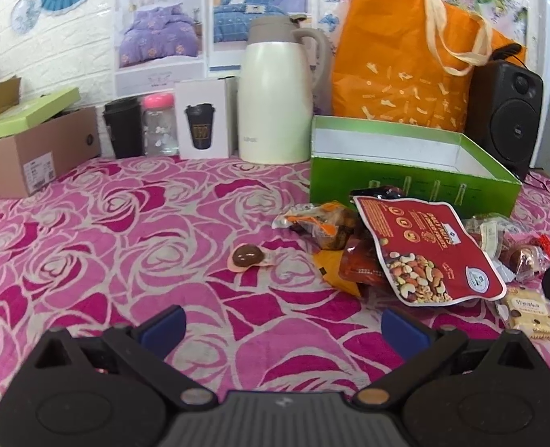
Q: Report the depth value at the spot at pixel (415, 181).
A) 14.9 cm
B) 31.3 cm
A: B
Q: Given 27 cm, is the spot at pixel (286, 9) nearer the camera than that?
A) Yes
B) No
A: B
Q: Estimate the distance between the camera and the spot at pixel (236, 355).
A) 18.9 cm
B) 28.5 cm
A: A
